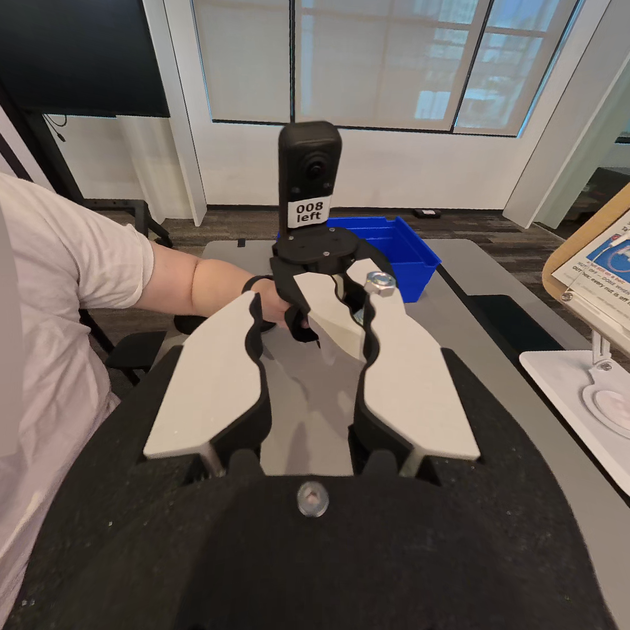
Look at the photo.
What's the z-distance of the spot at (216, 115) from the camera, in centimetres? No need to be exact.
232 centimetres, roughly.
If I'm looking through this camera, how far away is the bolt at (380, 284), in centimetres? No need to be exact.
Depth: 15 centimetres.
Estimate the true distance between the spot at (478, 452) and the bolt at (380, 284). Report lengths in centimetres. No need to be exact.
~10 centimetres
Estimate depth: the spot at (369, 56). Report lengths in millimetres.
It's roughly 2192 millimetres from the lens.
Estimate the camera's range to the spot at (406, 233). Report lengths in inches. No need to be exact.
I'd say 23 inches.
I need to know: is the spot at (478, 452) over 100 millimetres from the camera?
no
